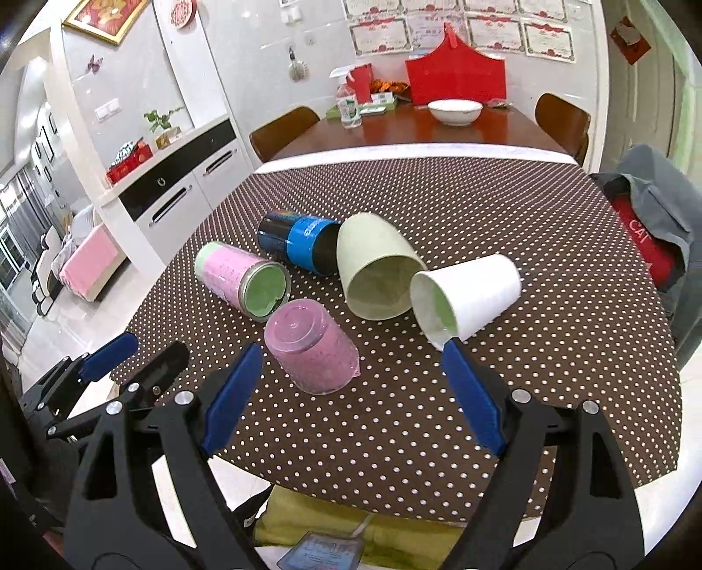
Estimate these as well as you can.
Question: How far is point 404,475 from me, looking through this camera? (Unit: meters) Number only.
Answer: 0.158

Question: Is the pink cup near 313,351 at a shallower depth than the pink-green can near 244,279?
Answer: Yes.

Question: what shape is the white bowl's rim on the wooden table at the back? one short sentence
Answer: The bowl's rim is round.

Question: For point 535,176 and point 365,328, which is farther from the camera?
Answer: point 535,176

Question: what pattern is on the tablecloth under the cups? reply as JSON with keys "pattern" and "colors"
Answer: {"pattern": "polka dots", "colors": ["brown", "white"]}

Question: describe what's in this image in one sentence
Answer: Several cups and can-like containers lie on a cloth-covered table in a home, with black gripper arms with blue pads reaching in from the bottom of the view.

